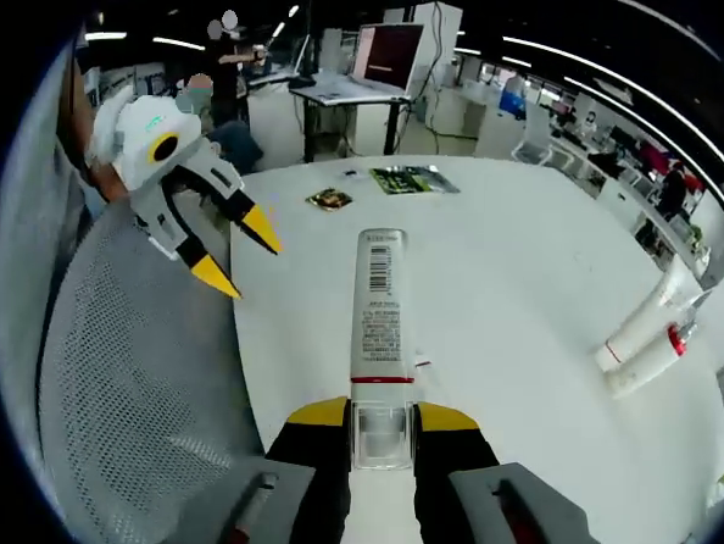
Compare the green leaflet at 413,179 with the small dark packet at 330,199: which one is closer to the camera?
The small dark packet.
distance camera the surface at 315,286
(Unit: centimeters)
28.6 cm.
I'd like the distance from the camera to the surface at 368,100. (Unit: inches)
22.1 in.
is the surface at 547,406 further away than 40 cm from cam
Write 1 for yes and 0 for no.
0
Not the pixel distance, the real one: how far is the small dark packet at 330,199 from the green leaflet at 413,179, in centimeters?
18.2 cm.
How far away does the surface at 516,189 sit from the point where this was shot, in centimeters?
54.2 cm.
